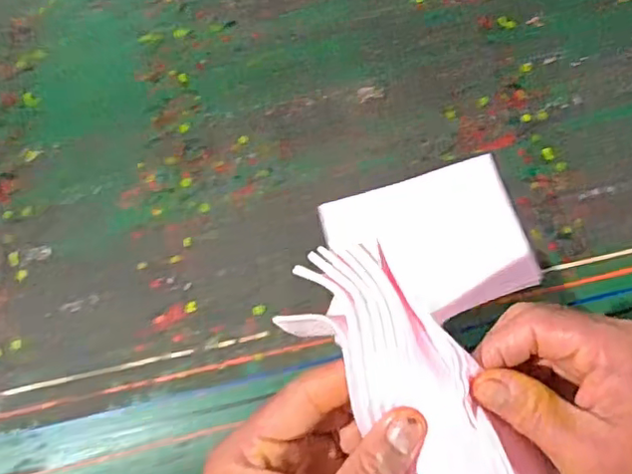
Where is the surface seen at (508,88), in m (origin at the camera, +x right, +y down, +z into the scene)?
(0.192, -0.148, 0.544)

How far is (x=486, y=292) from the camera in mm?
485

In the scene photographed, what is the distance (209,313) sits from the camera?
20.64 inches

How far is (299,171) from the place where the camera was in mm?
552

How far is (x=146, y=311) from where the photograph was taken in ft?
1.73

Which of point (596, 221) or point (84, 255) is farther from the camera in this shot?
point (84, 255)

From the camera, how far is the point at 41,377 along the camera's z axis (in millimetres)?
530

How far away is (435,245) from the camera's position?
51.1cm

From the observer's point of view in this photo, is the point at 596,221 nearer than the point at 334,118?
Yes

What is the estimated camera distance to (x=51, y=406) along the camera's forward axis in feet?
1.70

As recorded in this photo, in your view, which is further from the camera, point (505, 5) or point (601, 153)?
point (505, 5)

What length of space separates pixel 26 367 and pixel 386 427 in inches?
14.05

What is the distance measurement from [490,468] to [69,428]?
34.5 cm

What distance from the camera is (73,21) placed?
0.64 meters

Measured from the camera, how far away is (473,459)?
10.91 inches

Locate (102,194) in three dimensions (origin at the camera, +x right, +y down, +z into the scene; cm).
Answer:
(-18.1, -4.3, 56.8)

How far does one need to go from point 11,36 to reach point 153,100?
17.3 centimetres

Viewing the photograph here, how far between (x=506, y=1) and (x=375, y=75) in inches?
6.84

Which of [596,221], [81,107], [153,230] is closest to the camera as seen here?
[596,221]

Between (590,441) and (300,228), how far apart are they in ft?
1.08

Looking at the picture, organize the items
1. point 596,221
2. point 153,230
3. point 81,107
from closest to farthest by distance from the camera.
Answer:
point 596,221, point 153,230, point 81,107

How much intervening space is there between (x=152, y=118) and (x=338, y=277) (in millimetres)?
366

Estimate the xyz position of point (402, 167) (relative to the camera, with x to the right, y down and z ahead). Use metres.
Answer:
(0.083, -0.066, 0.542)
